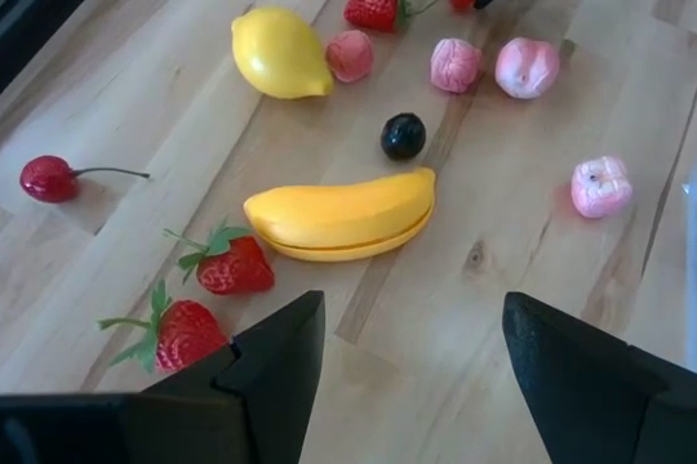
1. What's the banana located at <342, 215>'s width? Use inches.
about 1.4 in
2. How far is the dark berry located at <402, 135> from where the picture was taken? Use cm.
about 21.5 cm
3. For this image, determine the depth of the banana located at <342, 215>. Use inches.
about 7.4 in
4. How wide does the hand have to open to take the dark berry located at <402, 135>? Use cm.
about 2.3 cm
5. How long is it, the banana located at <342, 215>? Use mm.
about 86 mm
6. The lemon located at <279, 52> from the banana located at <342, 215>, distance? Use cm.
about 9.1 cm
